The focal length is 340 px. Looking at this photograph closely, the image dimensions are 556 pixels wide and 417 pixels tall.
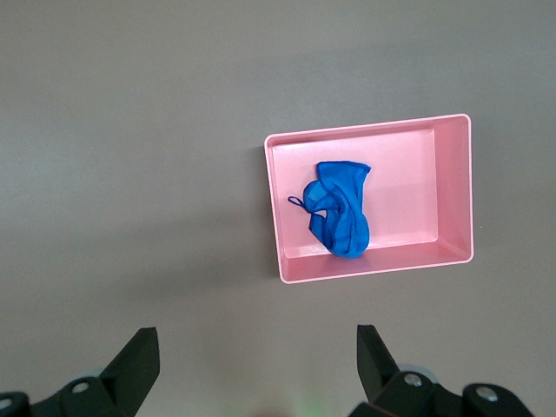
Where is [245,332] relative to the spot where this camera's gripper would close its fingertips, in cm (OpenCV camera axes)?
(-5.9, 18.6, 51.0)

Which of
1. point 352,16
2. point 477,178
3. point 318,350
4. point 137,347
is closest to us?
point 137,347

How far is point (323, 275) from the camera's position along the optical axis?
56.0cm

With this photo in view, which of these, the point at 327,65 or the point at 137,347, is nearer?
the point at 137,347

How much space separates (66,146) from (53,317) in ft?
1.116

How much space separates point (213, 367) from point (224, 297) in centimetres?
15.7

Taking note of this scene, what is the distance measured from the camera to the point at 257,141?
611mm

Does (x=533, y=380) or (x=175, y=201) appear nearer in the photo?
(x=175, y=201)

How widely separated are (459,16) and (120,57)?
0.596 meters

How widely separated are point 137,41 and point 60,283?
1.572 feet

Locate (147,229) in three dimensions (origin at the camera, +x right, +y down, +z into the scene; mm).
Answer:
(-252, 38, 636)

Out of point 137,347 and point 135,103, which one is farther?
point 135,103

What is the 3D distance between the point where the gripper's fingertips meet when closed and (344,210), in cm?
45.6

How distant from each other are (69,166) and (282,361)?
1.838ft

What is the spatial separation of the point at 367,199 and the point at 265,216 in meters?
0.195

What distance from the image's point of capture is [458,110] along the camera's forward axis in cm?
60.7

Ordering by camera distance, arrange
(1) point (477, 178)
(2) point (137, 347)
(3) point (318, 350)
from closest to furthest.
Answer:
(2) point (137, 347), (1) point (477, 178), (3) point (318, 350)

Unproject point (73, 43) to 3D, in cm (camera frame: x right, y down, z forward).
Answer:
(-35.9, -29.0, 57.8)

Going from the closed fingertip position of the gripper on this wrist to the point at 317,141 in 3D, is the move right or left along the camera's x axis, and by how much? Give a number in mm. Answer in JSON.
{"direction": "right", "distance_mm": 79}

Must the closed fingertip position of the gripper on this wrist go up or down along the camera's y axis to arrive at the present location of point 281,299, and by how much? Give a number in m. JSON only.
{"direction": "down", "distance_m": 0.117}

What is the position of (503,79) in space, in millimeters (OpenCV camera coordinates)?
(402, -235, 599)

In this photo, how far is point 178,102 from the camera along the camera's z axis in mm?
598

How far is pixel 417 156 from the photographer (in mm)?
620

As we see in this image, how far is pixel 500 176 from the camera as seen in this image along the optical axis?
24.75 inches

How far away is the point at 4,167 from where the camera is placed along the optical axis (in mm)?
612

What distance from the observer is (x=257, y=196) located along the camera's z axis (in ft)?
2.063

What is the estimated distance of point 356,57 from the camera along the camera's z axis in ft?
1.935
